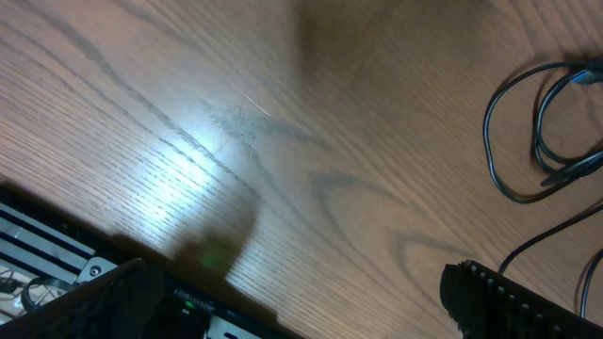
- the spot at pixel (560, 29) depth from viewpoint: 11.0 inches
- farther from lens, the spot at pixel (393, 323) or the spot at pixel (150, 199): the spot at pixel (393, 323)
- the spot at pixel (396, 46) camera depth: 10.6 inches
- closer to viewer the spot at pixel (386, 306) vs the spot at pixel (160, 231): the spot at pixel (160, 231)
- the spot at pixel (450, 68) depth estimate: 11.0 inches
